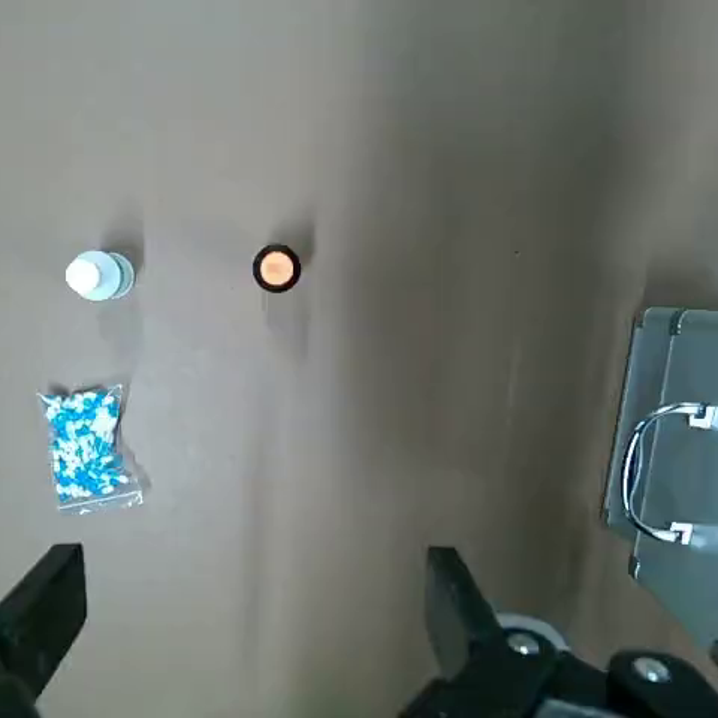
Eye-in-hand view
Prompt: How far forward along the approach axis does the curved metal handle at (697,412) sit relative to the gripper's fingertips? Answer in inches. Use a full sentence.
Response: Projected onto the approach axis, the distance from the fingertips to the curved metal handle at (697,412) comes to 11.2 inches.

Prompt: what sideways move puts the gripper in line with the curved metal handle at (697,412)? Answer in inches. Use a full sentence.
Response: The lateral offset of the curved metal handle at (697,412) from the gripper fingertips is 12.3 inches right.

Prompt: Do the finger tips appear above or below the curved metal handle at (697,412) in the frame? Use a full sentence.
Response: In the frame, the finger tips are below the curved metal handle at (697,412).

